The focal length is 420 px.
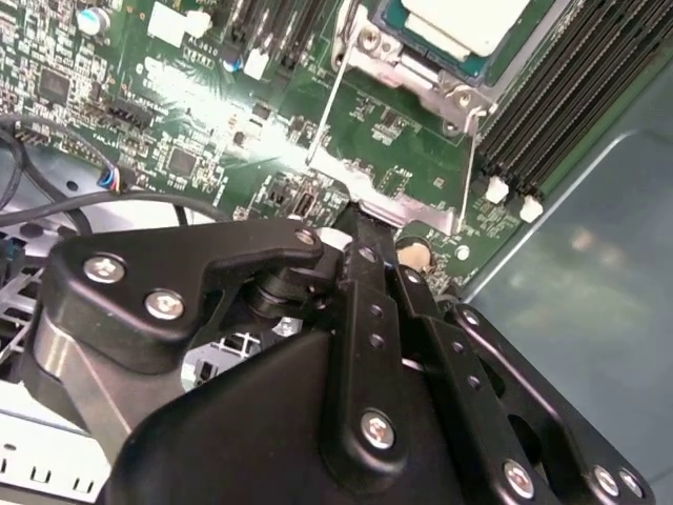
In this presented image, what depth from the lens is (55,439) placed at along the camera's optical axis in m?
0.177

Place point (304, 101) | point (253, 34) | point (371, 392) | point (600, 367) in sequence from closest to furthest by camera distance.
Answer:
point (371, 392) < point (253, 34) < point (304, 101) < point (600, 367)

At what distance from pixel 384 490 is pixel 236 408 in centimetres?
2.5

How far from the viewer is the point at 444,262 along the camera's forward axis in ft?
0.742

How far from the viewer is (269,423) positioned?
6.2 centimetres

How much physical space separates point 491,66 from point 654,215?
3.30 inches

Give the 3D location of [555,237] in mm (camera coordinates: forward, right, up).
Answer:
(192, 102, 6)

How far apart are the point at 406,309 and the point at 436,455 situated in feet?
0.145

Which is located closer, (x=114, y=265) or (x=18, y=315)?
(x=114, y=265)

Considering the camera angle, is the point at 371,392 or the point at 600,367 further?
the point at 600,367

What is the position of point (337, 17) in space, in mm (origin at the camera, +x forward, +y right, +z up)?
(160, 1, 90)

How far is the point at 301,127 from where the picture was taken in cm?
18.4

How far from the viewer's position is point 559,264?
183mm

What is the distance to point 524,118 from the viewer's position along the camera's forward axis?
0.182 meters

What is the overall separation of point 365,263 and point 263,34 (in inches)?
4.00

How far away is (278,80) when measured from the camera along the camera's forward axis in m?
0.173

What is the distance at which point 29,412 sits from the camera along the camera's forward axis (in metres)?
0.170

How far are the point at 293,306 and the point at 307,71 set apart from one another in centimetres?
10.7

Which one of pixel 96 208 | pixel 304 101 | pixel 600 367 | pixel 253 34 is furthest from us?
pixel 96 208

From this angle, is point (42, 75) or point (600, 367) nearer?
point (42, 75)

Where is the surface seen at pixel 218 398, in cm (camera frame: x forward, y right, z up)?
(6.2, -1.7, -2.2)

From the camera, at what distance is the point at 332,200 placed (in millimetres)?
205
